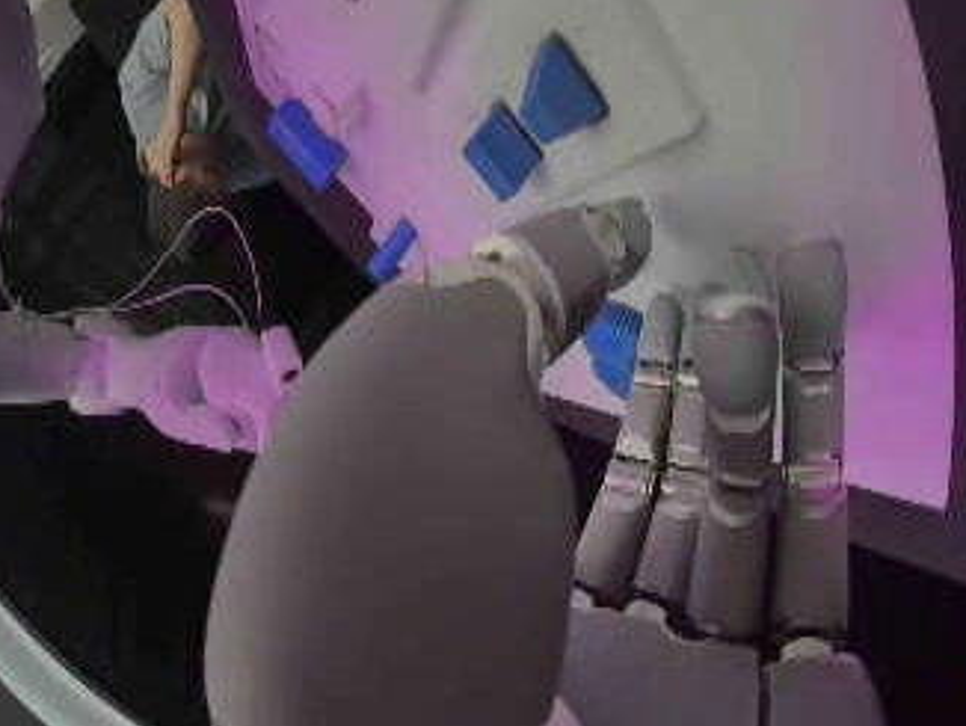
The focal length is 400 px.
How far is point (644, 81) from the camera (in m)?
0.090
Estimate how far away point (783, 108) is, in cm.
7.8
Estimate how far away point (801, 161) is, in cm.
8.4
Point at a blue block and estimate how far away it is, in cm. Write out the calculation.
Pixel: (561, 96)
Opposite edges: (534, 65), (577, 129)
Span in the image = √((577 - 534)² + (129 - 65)²) = 77 px
Real span ≈ 1.8 cm
Distance = focal length × real span / span in the image = 400 × 1.8 / 77 = 9.4 cm
